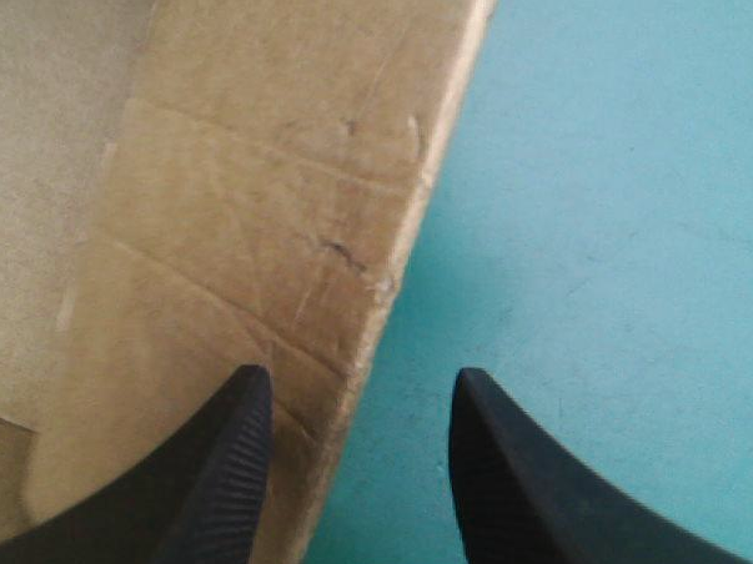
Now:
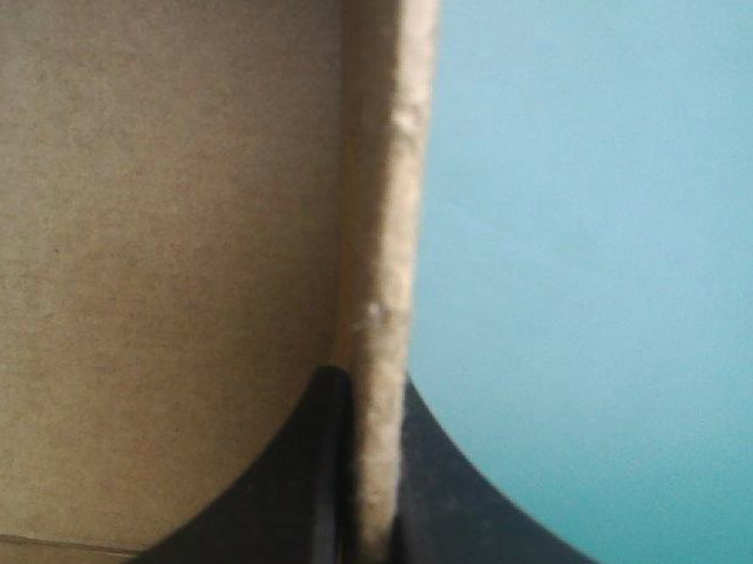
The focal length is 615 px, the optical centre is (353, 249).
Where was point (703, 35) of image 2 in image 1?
out of view
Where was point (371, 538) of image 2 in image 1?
moved
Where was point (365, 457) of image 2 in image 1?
moved
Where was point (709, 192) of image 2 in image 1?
out of view
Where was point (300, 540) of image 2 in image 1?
on the gripper
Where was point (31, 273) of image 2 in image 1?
out of view
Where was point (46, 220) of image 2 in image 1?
out of view
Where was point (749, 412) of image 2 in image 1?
out of view
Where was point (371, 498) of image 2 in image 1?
moved
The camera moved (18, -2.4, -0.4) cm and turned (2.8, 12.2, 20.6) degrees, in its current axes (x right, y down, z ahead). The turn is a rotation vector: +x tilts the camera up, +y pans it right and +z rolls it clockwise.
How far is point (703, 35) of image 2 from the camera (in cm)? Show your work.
Match in image 1: out of view, so can't triangulate
Depth ≈ 26.6 cm
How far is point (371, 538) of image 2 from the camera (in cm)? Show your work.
Match in image 1: it moved, so can't triangulate
Depth ≈ 8.1 cm
